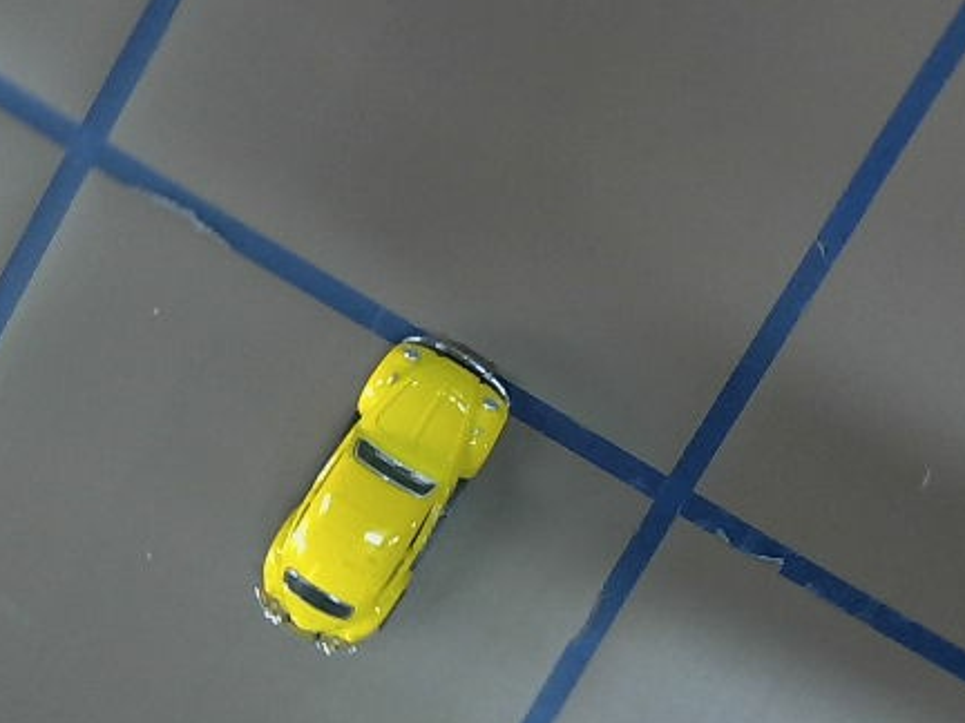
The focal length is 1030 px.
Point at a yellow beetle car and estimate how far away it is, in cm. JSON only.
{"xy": [432, 409], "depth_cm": 31.5}
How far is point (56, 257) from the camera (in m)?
0.335
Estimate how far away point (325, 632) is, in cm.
33.1
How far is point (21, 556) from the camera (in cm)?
34.7
